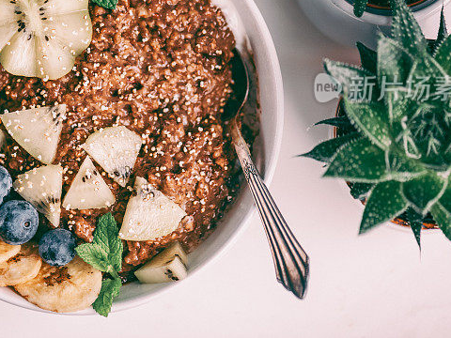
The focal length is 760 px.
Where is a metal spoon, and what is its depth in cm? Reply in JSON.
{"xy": [261, 193], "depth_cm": 28.2}
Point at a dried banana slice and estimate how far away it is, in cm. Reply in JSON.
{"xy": [63, 286], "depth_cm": 28.2}
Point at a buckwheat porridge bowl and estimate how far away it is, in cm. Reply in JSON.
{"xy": [74, 116], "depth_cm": 29.2}
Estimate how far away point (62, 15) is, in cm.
28.7
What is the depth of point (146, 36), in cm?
29.6
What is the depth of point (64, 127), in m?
0.292
